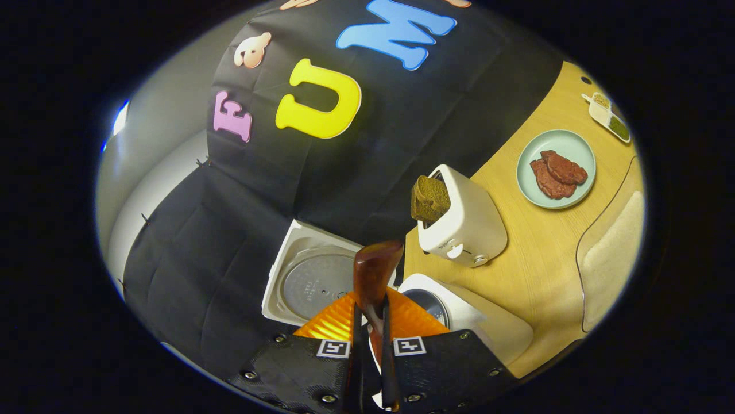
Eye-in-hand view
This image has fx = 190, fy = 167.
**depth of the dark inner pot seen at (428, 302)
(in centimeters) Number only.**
25.0

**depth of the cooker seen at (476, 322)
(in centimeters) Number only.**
15.3

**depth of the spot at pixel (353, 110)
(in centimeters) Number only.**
50.1

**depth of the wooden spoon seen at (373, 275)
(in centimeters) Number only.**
9.1

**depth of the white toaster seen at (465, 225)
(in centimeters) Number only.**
27.8

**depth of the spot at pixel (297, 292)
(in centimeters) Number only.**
27.3

